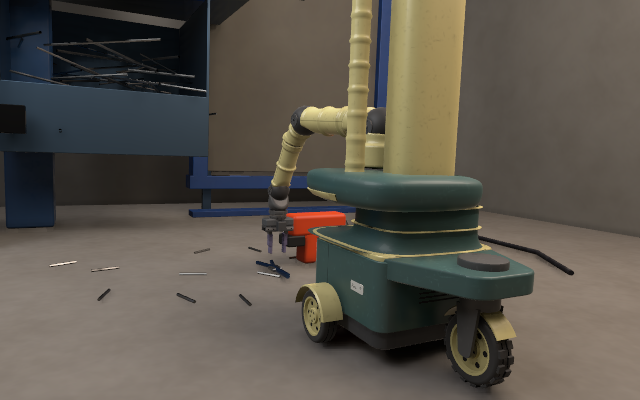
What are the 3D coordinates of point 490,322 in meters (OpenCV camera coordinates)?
(0.325, 0.234, 0.899)

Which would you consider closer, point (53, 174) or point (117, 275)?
point (117, 275)

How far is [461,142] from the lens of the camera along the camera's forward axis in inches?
168.93

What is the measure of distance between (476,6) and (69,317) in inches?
158.86

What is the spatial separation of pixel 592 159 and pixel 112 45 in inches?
126.54

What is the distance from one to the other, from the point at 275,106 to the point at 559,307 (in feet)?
7.932

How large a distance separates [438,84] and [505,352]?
0.571 m

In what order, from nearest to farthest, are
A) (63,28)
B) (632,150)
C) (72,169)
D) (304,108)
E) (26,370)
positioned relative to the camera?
1. (26,370)
2. (304,108)
3. (63,28)
4. (632,150)
5. (72,169)

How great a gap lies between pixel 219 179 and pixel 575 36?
267.4cm

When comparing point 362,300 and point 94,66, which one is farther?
point 94,66

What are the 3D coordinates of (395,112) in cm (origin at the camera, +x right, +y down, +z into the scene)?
(16.9, -19.6, 105.5)

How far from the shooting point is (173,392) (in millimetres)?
887

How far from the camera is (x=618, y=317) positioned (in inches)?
55.51

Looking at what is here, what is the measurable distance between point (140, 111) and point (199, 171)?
88.5 cm

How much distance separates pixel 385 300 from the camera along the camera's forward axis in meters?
0.981

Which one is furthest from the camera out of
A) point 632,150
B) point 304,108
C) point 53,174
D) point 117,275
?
point 632,150

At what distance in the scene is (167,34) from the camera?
3031mm

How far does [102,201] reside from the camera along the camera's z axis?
355.2 cm

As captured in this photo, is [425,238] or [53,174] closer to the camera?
[425,238]

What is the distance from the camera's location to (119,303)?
137.1 centimetres

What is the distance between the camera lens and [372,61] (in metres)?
3.728

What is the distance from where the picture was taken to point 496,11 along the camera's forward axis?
3.914 metres

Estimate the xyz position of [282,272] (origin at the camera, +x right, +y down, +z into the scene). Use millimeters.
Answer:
(-136, 264, 1713)
